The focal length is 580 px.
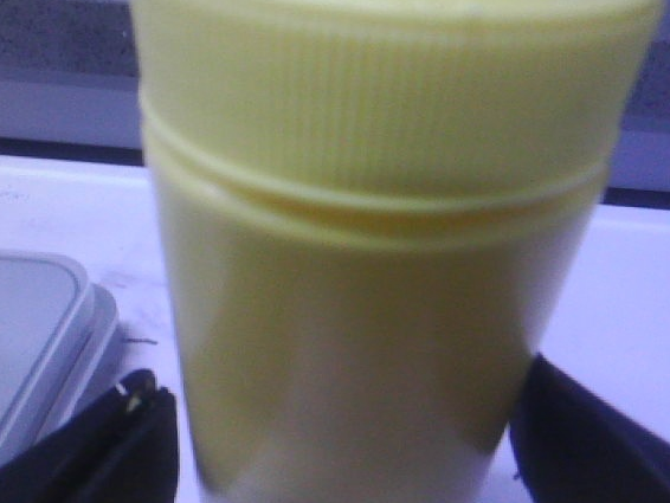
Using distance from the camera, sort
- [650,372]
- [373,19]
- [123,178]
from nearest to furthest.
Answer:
[373,19]
[650,372]
[123,178]

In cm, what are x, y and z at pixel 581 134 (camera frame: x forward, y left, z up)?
(8.4, -3.5, 1.7)

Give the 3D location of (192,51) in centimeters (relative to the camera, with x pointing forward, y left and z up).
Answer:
(7.3, 1.8, 2.5)

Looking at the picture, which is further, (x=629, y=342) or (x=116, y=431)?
(x=629, y=342)

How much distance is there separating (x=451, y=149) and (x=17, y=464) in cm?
7.1

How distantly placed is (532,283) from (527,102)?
0.03m

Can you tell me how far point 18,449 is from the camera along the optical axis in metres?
0.16

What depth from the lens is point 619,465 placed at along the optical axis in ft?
0.25

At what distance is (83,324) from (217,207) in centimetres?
14.4

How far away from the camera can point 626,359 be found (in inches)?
9.55

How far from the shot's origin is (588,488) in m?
0.09

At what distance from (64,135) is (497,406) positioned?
0.31m

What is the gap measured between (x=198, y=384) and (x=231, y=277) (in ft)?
0.10

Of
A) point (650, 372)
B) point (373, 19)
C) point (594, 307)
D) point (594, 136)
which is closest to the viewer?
point (373, 19)

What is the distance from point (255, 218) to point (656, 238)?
0.986 feet

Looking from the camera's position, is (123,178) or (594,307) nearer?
(594,307)

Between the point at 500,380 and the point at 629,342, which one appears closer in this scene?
the point at 500,380

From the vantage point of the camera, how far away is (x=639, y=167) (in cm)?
32.3

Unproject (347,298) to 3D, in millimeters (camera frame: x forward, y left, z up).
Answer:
(75, -2, -6)

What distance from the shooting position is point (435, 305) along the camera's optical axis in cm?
7.8

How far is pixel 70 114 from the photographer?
32.2 cm

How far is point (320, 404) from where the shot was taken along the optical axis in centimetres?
8.6

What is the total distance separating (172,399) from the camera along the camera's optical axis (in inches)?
4.53
